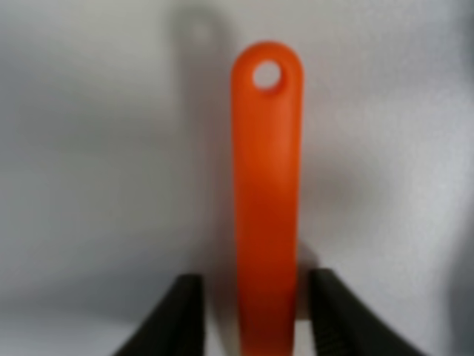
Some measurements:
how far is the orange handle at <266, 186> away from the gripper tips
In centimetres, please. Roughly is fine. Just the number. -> 4
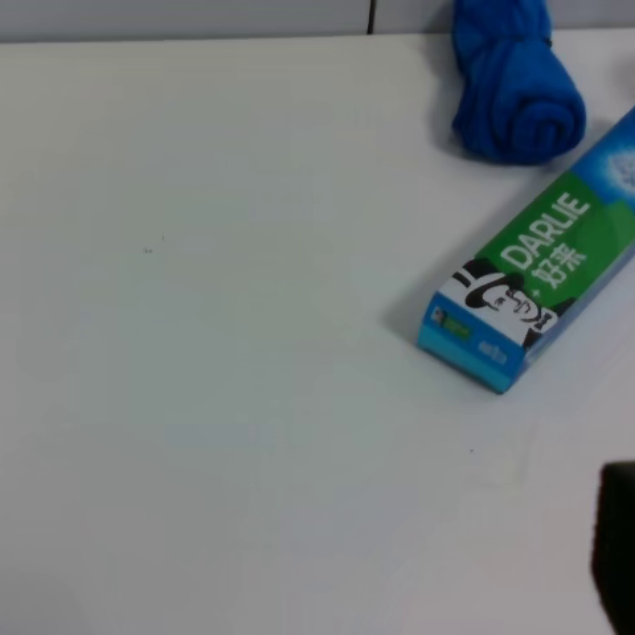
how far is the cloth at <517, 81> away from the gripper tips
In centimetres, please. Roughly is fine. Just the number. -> 45
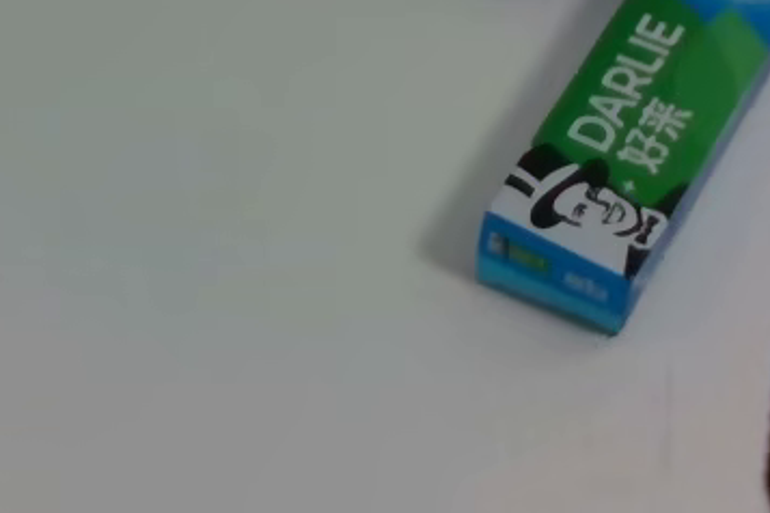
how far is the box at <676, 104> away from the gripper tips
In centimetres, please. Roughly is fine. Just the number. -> 39
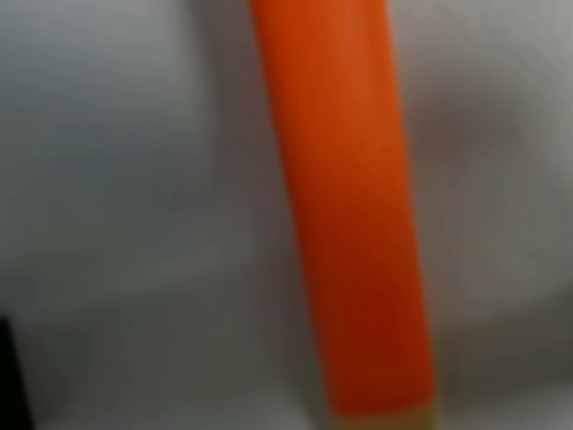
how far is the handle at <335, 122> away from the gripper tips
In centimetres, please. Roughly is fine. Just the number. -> 4
